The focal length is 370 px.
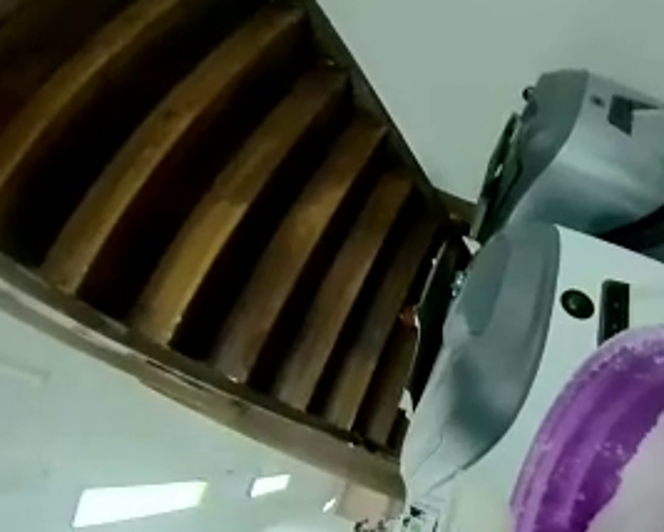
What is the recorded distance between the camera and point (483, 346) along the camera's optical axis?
1.503 feet

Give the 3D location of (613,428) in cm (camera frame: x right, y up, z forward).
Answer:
(15.5, -8.8, 15.7)

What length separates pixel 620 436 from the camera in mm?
155

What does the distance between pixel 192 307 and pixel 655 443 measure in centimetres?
117.2

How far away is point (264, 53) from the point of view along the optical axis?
50.44 inches

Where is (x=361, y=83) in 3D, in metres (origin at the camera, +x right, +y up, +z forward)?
(0.093, 0.754, 1.554)

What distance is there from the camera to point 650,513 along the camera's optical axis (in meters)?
0.12

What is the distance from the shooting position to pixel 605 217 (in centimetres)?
79.0

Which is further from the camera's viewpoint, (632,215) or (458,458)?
(632,215)

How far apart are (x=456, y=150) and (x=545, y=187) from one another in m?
0.86

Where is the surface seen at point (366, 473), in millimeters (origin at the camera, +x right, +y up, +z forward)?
(110, -859, 1422)

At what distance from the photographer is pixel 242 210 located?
1.25 metres

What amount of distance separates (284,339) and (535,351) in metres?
1.13

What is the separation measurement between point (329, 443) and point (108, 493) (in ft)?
3.70

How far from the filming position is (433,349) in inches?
23.94

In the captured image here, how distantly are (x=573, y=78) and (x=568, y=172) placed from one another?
1.126ft

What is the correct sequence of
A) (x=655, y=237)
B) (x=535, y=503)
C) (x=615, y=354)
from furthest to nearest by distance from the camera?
(x=655, y=237)
(x=535, y=503)
(x=615, y=354)

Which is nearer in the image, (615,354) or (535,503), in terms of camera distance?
(615,354)

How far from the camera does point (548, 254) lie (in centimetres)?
52.8

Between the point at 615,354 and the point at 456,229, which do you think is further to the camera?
the point at 456,229

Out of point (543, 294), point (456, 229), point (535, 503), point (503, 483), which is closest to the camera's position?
point (535, 503)

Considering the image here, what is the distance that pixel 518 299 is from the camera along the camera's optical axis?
48.0cm

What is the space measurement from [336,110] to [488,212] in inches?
33.35
